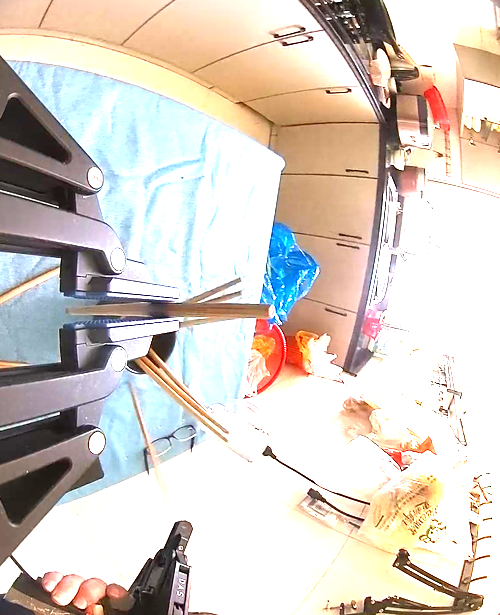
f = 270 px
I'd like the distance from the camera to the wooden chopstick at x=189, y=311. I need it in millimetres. About 119 mm.
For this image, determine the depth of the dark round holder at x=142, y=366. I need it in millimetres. About 300 mm.
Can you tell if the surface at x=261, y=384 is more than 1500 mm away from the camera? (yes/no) No.
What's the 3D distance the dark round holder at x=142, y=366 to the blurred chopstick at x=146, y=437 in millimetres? About 228 mm.
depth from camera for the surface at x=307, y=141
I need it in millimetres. About 1361 mm.
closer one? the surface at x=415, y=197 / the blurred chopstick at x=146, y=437 The blurred chopstick at x=146, y=437.
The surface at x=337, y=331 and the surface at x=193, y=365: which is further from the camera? The surface at x=337, y=331.
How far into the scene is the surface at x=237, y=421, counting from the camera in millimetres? About 560 mm.
